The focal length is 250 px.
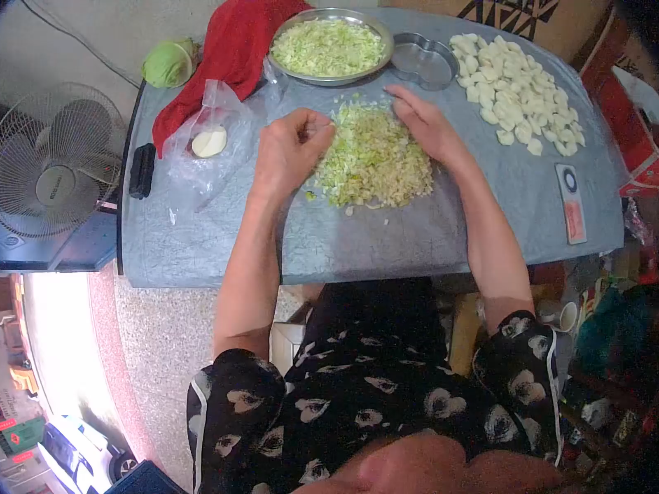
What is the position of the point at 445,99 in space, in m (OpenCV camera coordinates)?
(0.212, -0.260, 0.359)

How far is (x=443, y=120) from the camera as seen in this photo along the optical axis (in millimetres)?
291

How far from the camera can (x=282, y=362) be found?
0.64m

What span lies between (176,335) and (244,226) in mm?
1215

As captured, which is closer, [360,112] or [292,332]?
[360,112]

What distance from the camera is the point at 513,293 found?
281mm

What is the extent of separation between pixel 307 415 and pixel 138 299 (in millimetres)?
1388

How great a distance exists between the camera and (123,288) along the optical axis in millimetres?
1134

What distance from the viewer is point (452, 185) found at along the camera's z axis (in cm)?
35.3

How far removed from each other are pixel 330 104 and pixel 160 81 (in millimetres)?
336

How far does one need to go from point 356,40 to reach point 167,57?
34.8cm

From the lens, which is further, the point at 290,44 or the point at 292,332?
the point at 292,332

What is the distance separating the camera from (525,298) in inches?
10.83

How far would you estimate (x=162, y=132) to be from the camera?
33.5 cm

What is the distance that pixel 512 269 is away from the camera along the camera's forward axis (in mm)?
282

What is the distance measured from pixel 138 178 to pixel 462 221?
571mm

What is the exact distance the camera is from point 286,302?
108.1cm

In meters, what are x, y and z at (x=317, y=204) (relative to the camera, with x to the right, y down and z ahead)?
(-0.017, -0.061, 0.362)

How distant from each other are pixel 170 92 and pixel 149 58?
0.364 ft

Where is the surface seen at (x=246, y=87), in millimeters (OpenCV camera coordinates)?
(-136, -271, 351)
